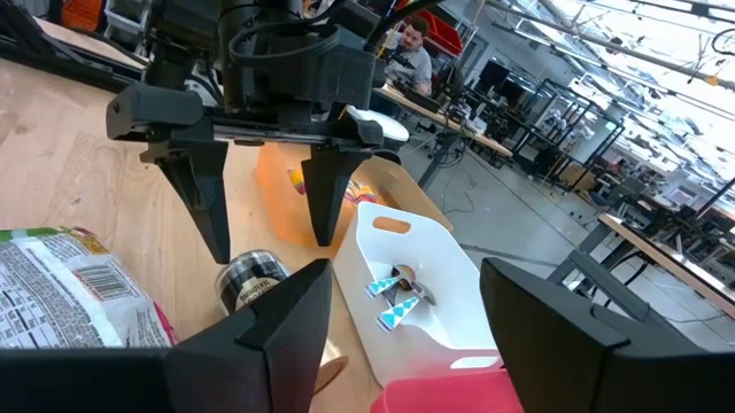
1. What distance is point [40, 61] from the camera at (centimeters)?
45.1 centimeters
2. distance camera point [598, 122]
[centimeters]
499.1 centimeters
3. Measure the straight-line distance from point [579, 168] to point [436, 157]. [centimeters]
316.1 centimeters
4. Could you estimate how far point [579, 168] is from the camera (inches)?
203.6 inches
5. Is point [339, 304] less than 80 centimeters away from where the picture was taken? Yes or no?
Yes
